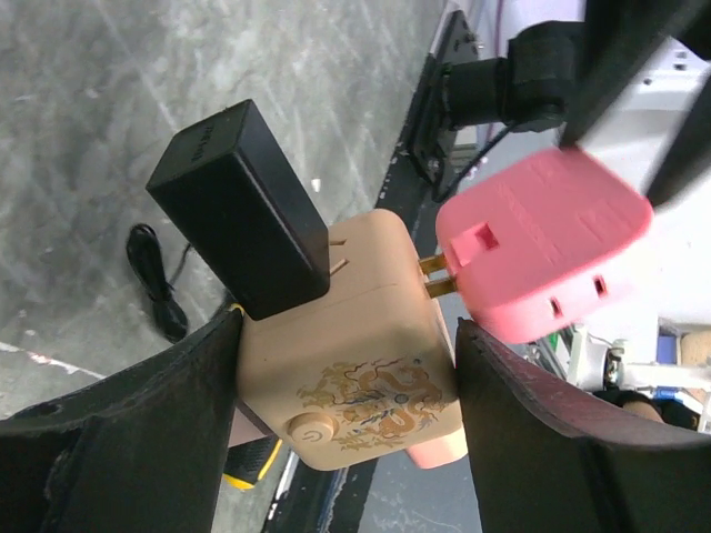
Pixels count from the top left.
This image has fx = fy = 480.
the pink socket block at (538, 230) grip opening:
6.1 centimeters
distance the pink socket block at (538, 230) to the beige cube socket at (344, 376):
7.6 centimeters
